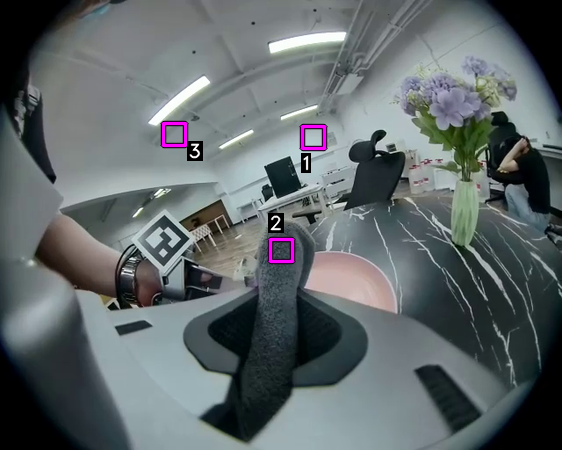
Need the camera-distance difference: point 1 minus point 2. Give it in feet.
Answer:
Point 1 is farther by 14.7 feet.
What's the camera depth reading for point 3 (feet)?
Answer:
It's 8.5 feet away.
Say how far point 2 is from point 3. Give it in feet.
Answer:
14.9 feet or so.
